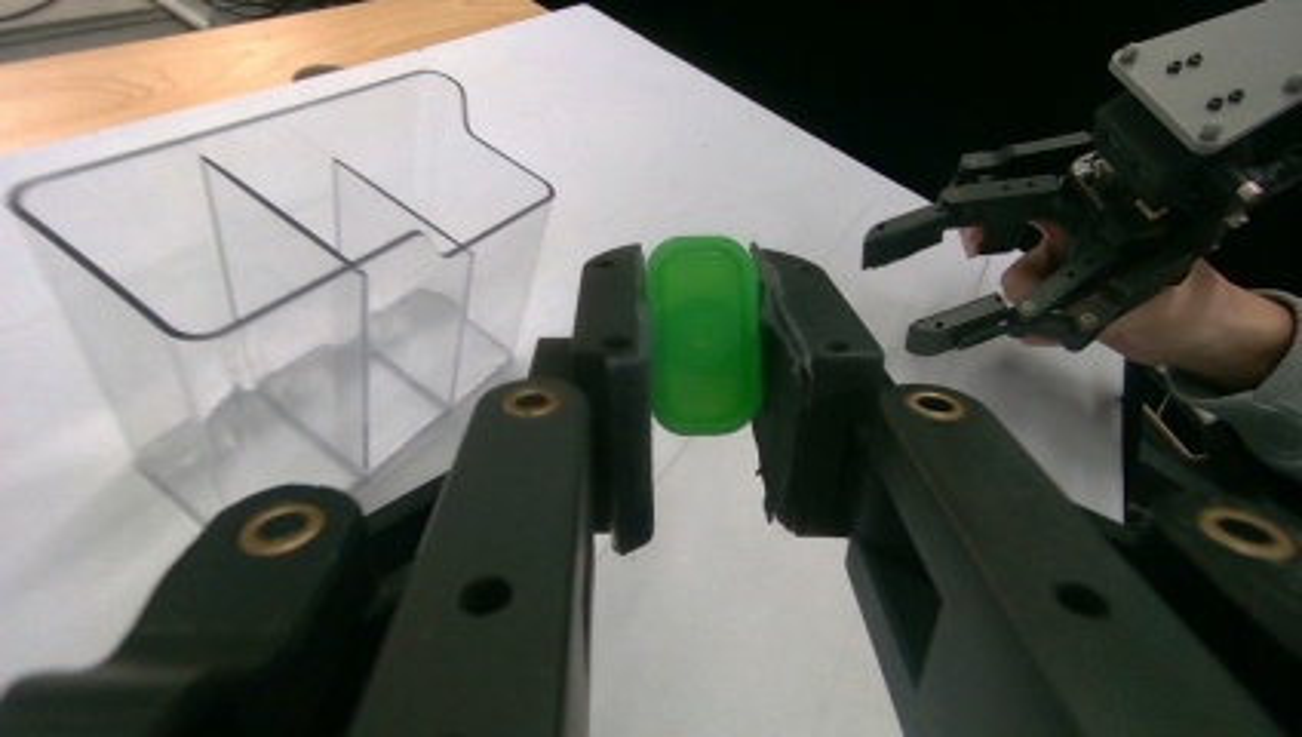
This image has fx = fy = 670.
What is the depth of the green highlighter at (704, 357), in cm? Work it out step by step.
Physical size: about 3.1 cm
Edges: (704, 237), (704, 434)
Size in pixels = 434 - 237 = 197 px
Distance from the camera = focal length * physical size / size in pixels = 670 * 3.1 / 197 = 10.5 cm
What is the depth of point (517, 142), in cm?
39.7
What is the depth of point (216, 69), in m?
0.389
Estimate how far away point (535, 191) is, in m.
0.231
